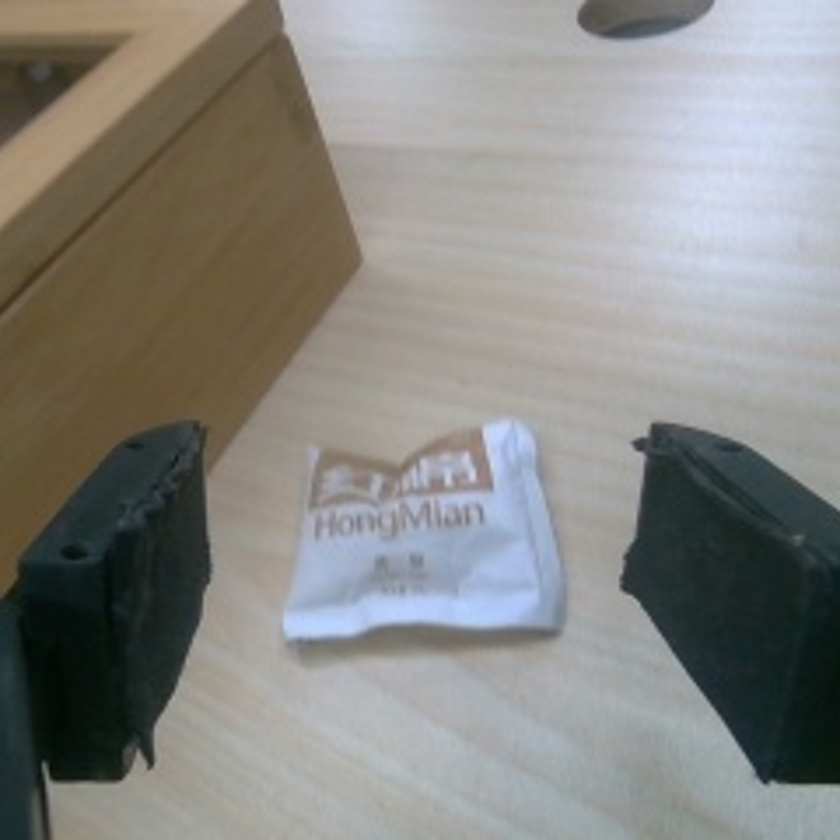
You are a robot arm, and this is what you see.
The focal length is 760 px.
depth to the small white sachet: 15.8 centimetres
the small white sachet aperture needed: 5.3 centimetres
